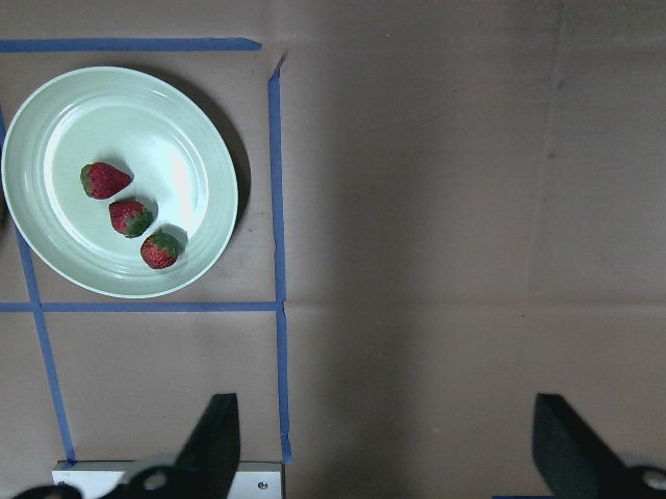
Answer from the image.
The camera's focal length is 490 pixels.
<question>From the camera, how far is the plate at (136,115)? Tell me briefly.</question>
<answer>0.406 m.</answer>
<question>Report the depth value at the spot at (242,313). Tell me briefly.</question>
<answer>Maybe 0.476 m.</answer>
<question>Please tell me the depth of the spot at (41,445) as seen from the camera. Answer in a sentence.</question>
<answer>Its depth is about 0.526 m.</answer>
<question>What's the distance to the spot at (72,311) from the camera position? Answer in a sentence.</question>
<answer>It's roughly 0.473 m from the lens.</answer>
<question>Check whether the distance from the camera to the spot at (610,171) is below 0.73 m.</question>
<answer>yes</answer>
